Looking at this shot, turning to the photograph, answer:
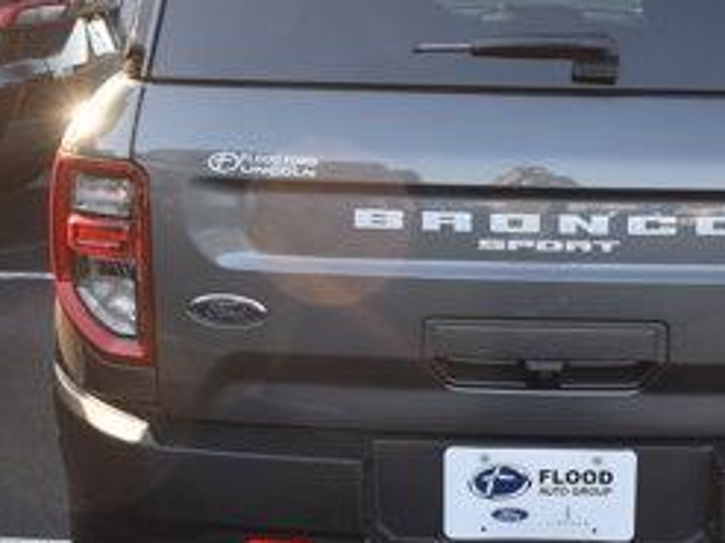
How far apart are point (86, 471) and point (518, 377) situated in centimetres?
87

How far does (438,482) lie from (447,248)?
16.6 inches

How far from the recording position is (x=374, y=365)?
309 centimetres

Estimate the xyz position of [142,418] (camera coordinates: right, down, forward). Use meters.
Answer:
(-0.40, 0.27, 3.25)

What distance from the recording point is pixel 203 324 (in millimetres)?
3131

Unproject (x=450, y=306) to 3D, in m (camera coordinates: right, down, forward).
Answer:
(0.15, 0.06, 3.03)

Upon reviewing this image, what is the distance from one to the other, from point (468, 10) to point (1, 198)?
6.84 metres

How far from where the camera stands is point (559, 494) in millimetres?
3078

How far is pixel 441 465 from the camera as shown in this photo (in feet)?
10.1

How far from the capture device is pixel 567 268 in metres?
3.01

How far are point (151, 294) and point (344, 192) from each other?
0.41 m

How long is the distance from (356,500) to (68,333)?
662 mm

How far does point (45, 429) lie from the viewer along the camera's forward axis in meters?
5.66

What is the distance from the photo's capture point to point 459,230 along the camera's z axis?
120 inches

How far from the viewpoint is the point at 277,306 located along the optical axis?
3.08 metres

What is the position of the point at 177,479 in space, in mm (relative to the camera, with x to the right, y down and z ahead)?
(-336, 381, 3199)

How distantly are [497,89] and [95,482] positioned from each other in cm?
107

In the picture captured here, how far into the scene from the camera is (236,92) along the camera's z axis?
3140 millimetres
